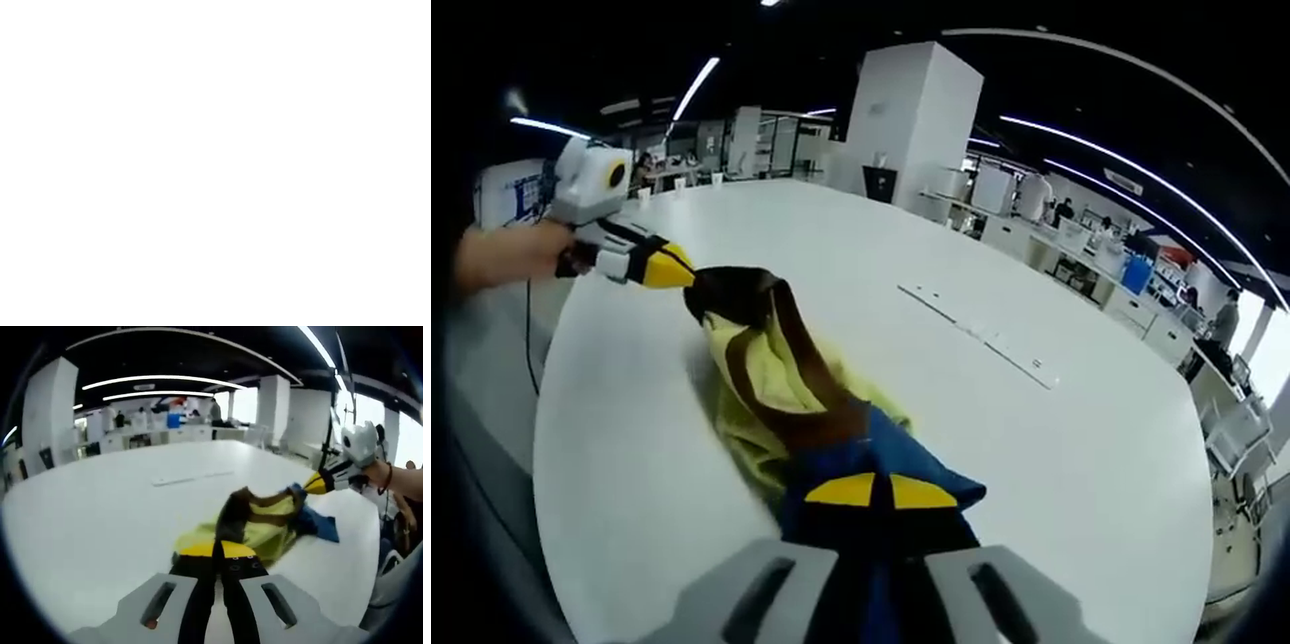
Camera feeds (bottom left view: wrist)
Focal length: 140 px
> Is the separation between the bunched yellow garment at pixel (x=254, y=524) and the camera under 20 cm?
yes
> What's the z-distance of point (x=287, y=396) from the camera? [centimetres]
357.6 cm
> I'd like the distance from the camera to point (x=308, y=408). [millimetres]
3542 mm
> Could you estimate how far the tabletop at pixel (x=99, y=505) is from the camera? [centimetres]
27.3 cm
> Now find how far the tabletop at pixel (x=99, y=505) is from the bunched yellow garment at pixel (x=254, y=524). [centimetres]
37.4 cm
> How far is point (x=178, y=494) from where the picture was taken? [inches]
14.1 in
